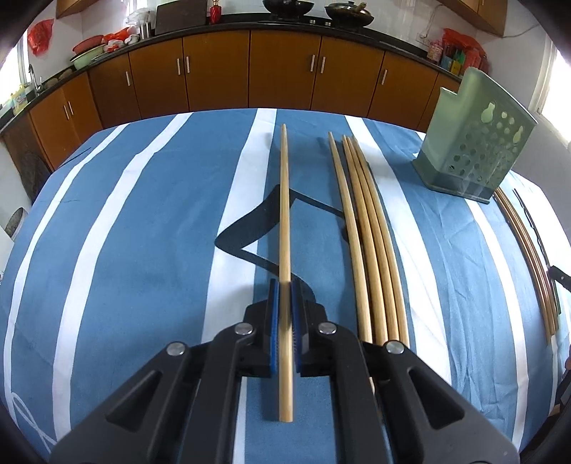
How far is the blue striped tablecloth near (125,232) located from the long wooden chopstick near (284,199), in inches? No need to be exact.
Approximately 5 in
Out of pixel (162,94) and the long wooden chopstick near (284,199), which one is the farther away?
Pixel (162,94)
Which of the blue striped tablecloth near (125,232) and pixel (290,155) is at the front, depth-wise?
The blue striped tablecloth near (125,232)
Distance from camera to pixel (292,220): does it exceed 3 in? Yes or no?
Yes
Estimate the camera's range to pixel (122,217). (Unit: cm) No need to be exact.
Approximately 15 cm
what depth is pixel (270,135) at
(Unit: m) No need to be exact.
Approximately 0.23 m
